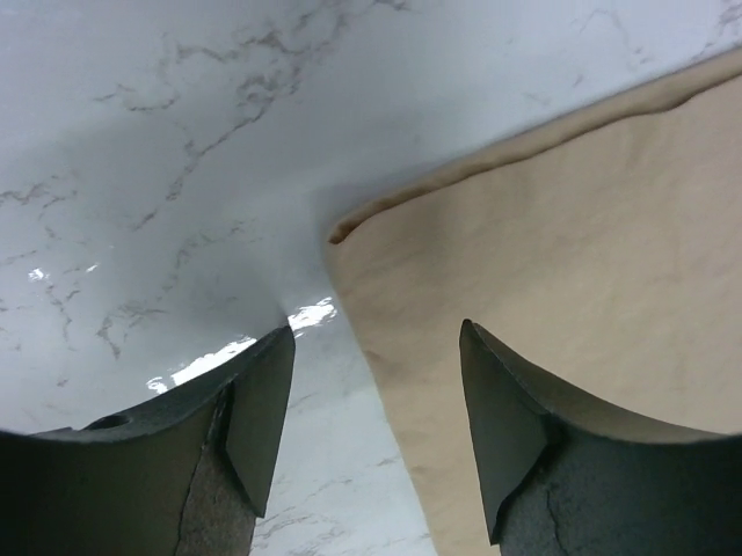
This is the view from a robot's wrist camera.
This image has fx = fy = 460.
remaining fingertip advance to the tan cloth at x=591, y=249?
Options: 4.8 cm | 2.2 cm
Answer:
4.8 cm
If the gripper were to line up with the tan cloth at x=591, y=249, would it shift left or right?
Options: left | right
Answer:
right
